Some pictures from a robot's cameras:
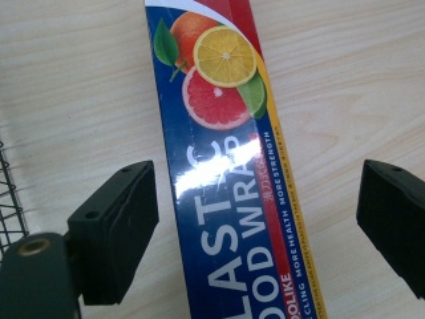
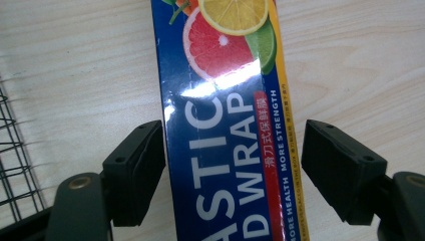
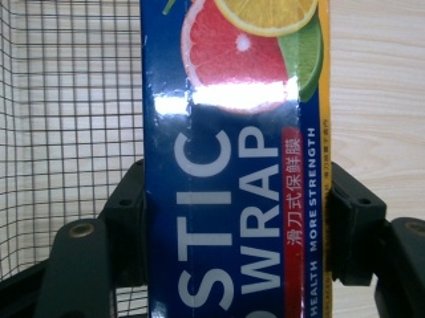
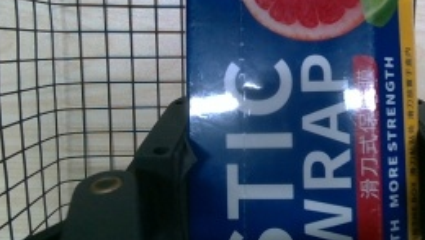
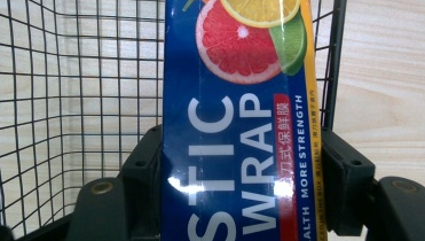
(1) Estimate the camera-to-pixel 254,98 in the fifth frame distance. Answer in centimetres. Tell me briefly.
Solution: The depth is 7.3 centimetres.
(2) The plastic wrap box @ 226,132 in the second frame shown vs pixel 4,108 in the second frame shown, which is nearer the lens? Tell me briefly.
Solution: The plastic wrap box @ 226,132 in the second frame shown is closer.
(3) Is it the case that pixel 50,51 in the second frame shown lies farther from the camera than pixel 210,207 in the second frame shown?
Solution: Yes
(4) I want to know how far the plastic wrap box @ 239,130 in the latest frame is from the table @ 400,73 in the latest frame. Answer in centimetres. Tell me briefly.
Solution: About 17.9 centimetres.
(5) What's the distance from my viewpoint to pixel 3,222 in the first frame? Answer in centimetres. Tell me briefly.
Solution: Estimated at 15.5 centimetres.
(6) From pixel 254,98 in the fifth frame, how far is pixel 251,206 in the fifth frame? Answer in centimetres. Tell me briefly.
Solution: Straight line: 3.1 centimetres.
